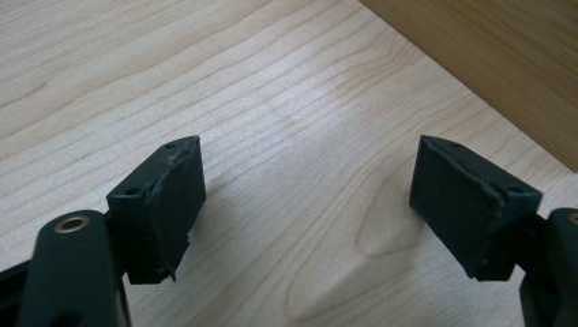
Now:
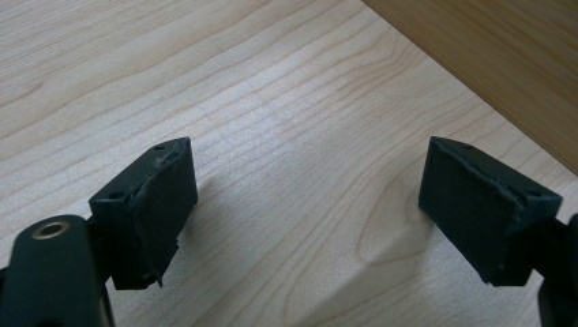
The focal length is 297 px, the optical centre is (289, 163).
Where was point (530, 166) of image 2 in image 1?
[525, 161]
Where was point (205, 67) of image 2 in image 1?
[206, 66]
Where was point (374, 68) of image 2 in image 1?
[372, 66]
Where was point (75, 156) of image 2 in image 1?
[79, 152]
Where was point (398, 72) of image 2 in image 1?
[396, 70]
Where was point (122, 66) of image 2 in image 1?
[124, 65]
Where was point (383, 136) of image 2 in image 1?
[381, 132]
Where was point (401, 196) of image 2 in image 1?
[399, 190]
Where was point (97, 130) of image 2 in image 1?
[101, 127]
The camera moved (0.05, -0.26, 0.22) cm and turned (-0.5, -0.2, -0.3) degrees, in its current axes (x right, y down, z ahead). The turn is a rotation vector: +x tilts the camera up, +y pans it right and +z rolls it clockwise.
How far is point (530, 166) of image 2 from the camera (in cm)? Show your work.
Same point in image 1: (525, 161)
Lens distortion: small
Corrected for the turn = (525, 161) rotated by (0.5, 0.2, 0.3) degrees = (527, 160)
Disparity in y = 160 - 166 = -6 px, too small to triangulate
Depth ≈ 10.7 cm
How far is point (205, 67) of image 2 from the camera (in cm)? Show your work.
Same point in image 1: (206, 66)
Lens distortion: small
Corrected for the turn = (206, 66) rotated by (0.5, 0.2, 0.3) degrees = (207, 63)
Disparity in y = 63 - 67 = -4 px, too small to triangulate
Depth ≈ 12.5 cm
